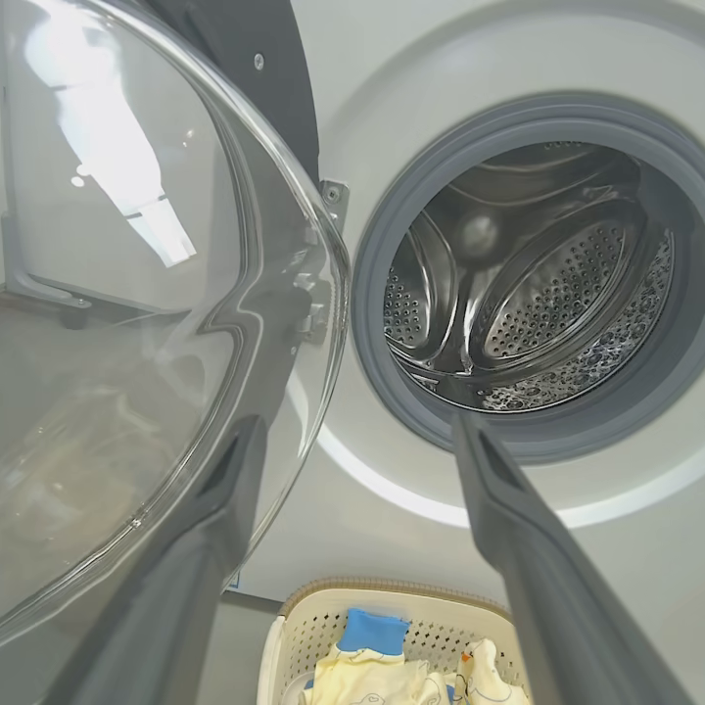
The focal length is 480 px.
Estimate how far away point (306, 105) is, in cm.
25.4
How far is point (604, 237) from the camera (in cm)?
59.5
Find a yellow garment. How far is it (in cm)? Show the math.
Location: (363, 677)
Opposite edges: (314, 675), (442, 675)
Apparent span = 442 - 314 = 128 px
True span ≈ 10.8 cm
Distance = focal length * true span / apparent span = 480 * 10.8 / 128 = 40.5 cm
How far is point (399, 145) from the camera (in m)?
0.32
